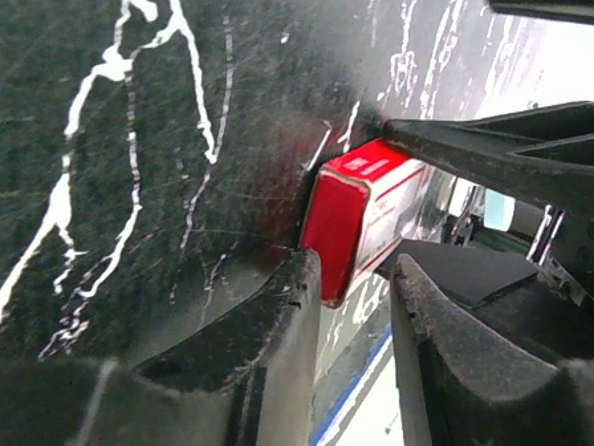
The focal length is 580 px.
**Say whether the spot at pixel column 228, row 55 sits closer to the lens than the spot at pixel column 435, row 153 does. Yes or no?**
Yes

**checking depth order, the spot at pixel column 443, row 33 or the spot at pixel column 350, row 341 nearer the camera?**
The spot at pixel column 443, row 33

**Please tell me the depth of the spot at pixel column 450, row 155 as seen from the camera.**
16.2cm

**What's the distance between the spot at pixel column 418, row 161 and the spot at pixel column 228, row 55?**
9.5cm

**Let me know the depth of the spot at pixel column 418, row 161.**
17.5cm

**How far do you reckon the spot at pixel column 483, row 130 is from the spot at pixel column 443, row 33?**
4.5cm

